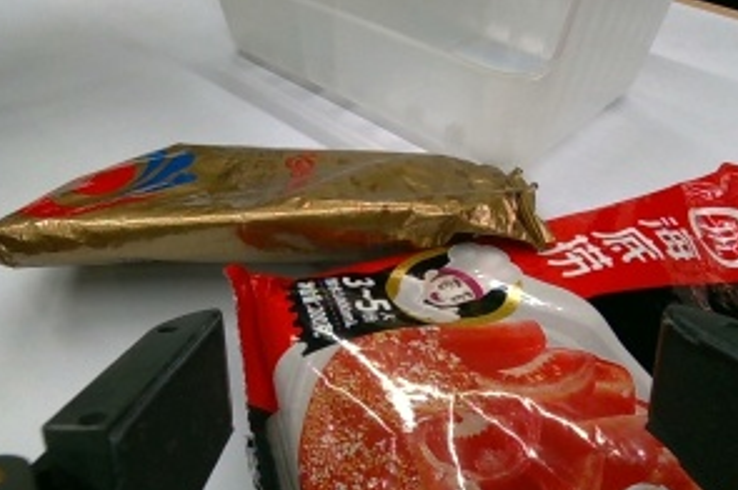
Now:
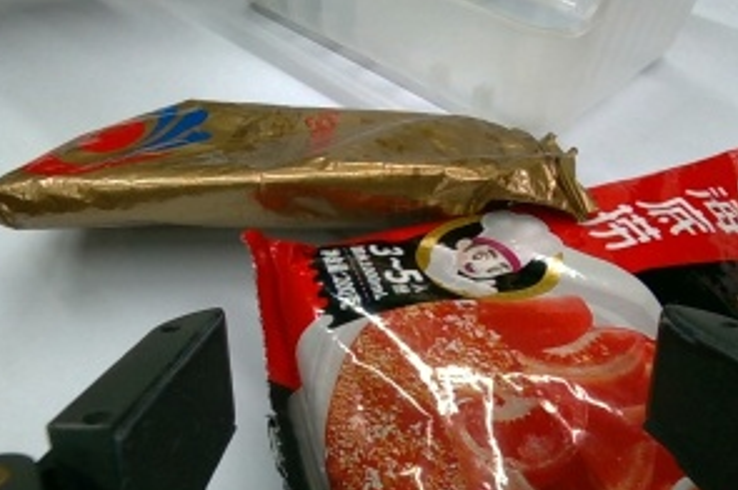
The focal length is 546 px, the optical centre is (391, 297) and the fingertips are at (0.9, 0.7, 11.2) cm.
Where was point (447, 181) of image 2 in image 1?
[413, 217]
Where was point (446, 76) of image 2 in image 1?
[420, 116]
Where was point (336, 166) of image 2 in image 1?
[312, 204]
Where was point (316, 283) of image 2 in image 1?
[292, 313]
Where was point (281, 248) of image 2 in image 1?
[260, 281]
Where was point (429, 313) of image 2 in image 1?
[394, 339]
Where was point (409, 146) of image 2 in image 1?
[381, 184]
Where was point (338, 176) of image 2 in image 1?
[314, 213]
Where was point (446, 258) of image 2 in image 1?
[414, 288]
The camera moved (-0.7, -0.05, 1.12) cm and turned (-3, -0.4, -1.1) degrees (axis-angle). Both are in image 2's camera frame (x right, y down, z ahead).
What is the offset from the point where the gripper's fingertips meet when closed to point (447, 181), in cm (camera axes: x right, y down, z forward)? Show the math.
Same point in image 1: (413, 217)
Lens distortion: small
Corrected for the turn = (413, 217) rotated by (3, 0.4, 1.1) degrees = (419, 188)
Parallax in x = 419 - 447 = -28 px
Pixels from centre = 419 - 391 = 28 px
Depth = (focal length * move right - pixels from centre * move ahead) / parallax = (546 * (-0.7) - 28 * 1.12) / (-28) = (-382.2 - 31.36) / (-28) = -413.56 / (-28) = 14.8 cm
Right of the camera = (x - centre x) * depth / focal length = (447 - 391) * 14.8 / 546 = 1.5 cm
Down from the camera = (y - centre y) * depth / focal length = (181 - 297) * 14.8 / 546 = -3.1 cm
Offset = (right, down, depth) - fingertips = (1.5, -3.1, 14.8) - (0.9, 0.7, 11.2) = (0.6, -3.8, 3.6) cm
Between the fingers? no
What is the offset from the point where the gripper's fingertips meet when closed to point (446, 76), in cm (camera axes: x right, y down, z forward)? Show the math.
Same point in image 1: (420, 116)
Lens distortion: small
Corrected for the turn = (420, 116) rotated by (3, 0.4, 1.1) degrees = (428, 84)
Parallax in x = 428 - 446 = -18 px
Pixels from centre = 428 - 391 = 37 px
Depth = (focal length * move right - pixels from centre * move ahead) / parallax = (546 * (-0.7) - 37 * 1.12) / (-18) = (-382.2 - 41.44) / (-18) = -423.64 / (-18) = 23.5 cm
Right of the camera = (x - centre x) * depth / focal length = (446 - 391) * 23.5 / 546 = 2.4 cm
Down from the camera = (y - centre y) * depth / focal length = (76 - 297) * 23.5 / 546 = -9.5 cm
Offset = (right, down, depth) - fingertips = (2.4, -9.5, 23.5) - (0.9, 0.7, 11.2) = (1.5, -10.2, 12.3) cm
Between the fingers? no
